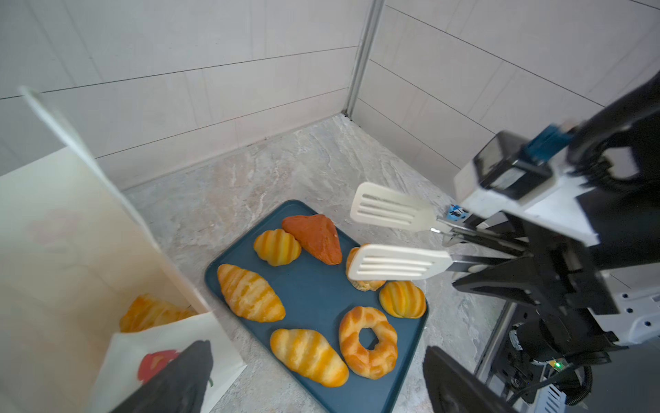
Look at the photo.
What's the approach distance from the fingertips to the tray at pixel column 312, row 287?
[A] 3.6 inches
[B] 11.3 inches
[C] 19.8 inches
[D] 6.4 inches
[B]
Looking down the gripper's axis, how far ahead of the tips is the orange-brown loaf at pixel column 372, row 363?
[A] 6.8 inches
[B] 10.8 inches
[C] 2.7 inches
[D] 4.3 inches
[A]
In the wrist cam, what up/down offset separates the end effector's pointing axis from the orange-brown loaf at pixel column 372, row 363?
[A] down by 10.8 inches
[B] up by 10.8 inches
[A]
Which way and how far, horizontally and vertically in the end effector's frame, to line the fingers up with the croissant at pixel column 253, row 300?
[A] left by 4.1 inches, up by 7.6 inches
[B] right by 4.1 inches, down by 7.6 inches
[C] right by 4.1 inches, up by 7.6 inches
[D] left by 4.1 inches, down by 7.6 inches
[D]
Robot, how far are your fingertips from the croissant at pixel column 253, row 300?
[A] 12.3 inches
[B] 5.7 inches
[A]
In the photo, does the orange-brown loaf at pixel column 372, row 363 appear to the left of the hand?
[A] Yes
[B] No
[B]
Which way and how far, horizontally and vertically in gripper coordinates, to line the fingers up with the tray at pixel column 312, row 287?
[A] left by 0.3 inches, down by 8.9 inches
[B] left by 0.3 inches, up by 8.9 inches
[A]
